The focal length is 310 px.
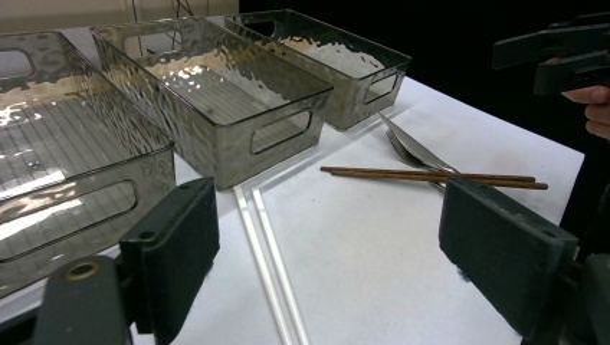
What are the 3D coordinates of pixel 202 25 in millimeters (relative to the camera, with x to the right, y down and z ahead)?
(-150, -218, 458)

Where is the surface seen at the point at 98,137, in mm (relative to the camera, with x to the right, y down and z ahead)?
(-218, -37, 329)

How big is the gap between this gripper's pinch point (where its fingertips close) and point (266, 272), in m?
0.15

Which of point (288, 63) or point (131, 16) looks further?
point (131, 16)

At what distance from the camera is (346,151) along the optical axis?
387mm

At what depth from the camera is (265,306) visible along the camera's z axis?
0.22m

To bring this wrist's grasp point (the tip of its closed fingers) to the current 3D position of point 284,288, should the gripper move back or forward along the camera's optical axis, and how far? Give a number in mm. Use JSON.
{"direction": "forward", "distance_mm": 124}

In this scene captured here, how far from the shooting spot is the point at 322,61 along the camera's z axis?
22.52 inches

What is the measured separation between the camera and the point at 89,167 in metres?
0.29

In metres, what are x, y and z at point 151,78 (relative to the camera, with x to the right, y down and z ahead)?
(-0.146, -0.091, 0.298)

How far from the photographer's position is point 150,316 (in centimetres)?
6.7

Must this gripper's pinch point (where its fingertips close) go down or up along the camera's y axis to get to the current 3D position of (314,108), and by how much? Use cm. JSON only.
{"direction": "up", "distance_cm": 7.5}

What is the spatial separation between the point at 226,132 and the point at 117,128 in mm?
139

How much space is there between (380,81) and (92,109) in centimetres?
35.9

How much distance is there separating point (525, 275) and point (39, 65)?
0.47 m

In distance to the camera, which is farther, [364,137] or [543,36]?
[364,137]

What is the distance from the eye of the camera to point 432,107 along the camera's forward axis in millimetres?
523

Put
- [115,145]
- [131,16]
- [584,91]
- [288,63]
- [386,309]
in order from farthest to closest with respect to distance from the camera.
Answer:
[131,16]
[288,63]
[115,145]
[584,91]
[386,309]

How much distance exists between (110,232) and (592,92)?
1.332 feet

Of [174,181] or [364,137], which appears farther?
[364,137]

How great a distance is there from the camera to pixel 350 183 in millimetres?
342

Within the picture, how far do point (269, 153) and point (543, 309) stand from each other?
0.897ft

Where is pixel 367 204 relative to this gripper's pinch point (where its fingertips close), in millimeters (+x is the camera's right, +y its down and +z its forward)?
(55, 27, 209)

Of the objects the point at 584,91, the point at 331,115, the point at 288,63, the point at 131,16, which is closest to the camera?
the point at 584,91

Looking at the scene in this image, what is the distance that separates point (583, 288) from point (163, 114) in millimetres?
332

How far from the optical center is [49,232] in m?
0.24

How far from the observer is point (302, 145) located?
14.27 inches
